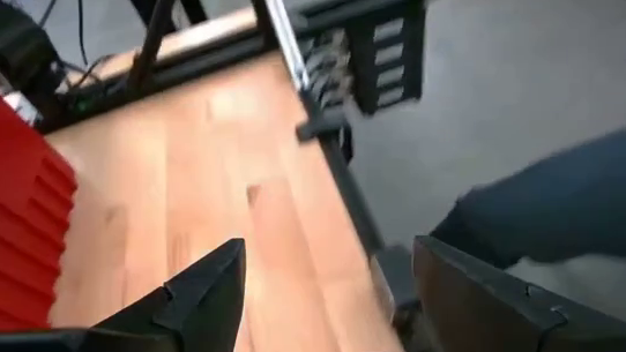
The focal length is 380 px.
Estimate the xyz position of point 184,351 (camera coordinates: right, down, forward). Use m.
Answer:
(-0.022, 0.029, 0.061)

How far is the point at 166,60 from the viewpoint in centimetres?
58.5

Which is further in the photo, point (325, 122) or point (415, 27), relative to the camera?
point (415, 27)

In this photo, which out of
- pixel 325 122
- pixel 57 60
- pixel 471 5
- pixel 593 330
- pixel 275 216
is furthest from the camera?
pixel 471 5

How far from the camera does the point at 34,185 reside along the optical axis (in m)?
0.396

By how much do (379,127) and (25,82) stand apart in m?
1.311

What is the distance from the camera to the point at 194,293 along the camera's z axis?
6.9cm

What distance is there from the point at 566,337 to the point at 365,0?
0.604m

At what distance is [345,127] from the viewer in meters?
0.436

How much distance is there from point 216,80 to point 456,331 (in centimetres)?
54.1

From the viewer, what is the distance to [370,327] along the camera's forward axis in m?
0.285

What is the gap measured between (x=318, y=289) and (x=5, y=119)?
37.7cm

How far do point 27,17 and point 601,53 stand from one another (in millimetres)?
2007

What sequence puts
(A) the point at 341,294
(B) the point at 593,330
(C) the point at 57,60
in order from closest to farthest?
(B) the point at 593,330, (A) the point at 341,294, (C) the point at 57,60

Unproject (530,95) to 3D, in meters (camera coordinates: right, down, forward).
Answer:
(0.888, -0.330, 1.572)

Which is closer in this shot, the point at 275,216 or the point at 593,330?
the point at 593,330

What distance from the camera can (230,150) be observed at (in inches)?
17.97

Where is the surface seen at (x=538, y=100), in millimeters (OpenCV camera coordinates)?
(904, -301, 1544)

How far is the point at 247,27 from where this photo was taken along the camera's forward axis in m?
0.608

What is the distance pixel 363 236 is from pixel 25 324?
0.314 meters

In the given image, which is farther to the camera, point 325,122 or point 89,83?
point 89,83

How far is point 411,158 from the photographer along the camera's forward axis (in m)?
1.479

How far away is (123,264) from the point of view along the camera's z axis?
0.380 metres
